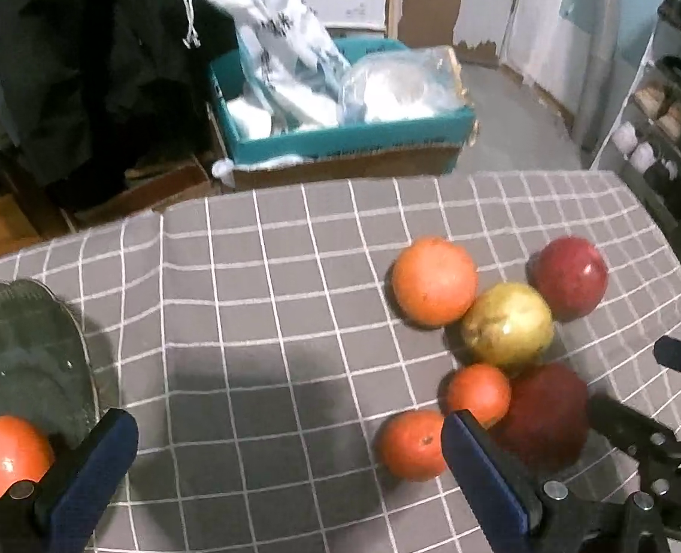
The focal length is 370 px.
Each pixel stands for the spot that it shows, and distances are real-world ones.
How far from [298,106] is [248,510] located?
1.514 feet

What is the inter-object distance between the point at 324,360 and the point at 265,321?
50mm

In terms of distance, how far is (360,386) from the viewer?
24.2 cm

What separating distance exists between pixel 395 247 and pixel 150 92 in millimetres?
439

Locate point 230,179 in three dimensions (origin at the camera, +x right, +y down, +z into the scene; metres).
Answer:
(-0.135, -0.125, 0.438)

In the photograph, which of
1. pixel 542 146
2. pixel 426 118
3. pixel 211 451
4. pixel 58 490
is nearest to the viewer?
pixel 58 490

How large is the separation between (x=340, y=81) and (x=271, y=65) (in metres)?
0.097

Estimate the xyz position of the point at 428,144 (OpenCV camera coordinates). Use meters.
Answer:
(0.131, -0.190, 0.498)

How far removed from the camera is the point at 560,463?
0.185 meters

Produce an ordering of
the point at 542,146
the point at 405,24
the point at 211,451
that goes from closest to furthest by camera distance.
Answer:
the point at 211,451 → the point at 542,146 → the point at 405,24

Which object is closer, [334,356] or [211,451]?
[211,451]

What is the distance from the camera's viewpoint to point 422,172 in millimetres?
548

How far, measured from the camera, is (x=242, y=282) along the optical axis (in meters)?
0.266

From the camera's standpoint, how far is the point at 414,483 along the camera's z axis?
0.683 feet

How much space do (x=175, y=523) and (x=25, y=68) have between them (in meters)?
0.503

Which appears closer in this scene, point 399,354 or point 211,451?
point 211,451

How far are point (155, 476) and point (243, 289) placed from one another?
0.475 feet

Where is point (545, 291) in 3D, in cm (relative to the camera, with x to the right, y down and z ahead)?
(18.1, 0.9, 28.8)

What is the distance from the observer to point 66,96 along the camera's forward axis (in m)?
0.347

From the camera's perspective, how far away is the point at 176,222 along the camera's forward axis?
0.277 m

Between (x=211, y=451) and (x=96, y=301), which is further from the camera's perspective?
(x=96, y=301)

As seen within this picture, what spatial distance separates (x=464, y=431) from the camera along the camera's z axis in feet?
0.304

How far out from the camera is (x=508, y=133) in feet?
3.839
